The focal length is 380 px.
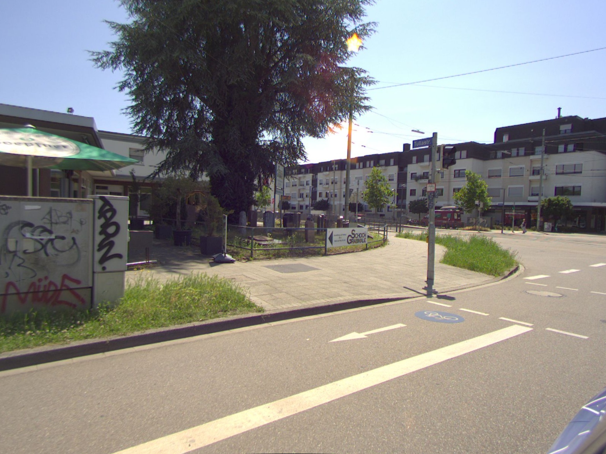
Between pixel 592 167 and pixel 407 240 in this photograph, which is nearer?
pixel 407 240

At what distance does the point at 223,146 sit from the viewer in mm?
18779

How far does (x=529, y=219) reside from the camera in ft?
176

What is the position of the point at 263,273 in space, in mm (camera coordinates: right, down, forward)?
(-860, 974, 8129)

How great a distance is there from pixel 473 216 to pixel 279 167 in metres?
45.8

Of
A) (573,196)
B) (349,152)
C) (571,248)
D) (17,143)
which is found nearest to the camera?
(17,143)

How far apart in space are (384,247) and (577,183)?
47.4 meters

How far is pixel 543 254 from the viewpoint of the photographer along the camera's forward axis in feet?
59.3

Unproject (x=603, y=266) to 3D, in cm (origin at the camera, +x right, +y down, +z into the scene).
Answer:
(1060, 133, 1361)

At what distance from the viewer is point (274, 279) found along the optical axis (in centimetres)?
767

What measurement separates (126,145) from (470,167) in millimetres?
48022

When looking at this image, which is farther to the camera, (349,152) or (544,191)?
(544,191)

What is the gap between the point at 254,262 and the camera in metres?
9.49

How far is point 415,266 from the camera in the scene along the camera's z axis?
1089 centimetres

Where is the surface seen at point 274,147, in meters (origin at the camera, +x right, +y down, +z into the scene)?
(-1.61, -4.33, 21.13)

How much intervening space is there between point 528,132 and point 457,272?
187 feet

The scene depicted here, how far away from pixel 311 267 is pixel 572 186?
59.1 m

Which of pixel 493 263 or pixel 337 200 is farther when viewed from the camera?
pixel 337 200

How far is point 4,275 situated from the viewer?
435cm

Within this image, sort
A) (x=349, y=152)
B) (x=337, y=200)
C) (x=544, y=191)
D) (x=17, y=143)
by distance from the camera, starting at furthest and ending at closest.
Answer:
1. (x=337, y=200)
2. (x=544, y=191)
3. (x=349, y=152)
4. (x=17, y=143)

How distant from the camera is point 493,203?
56.4 metres

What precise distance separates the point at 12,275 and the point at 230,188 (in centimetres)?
1495

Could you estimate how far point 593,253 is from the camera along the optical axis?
1843 centimetres
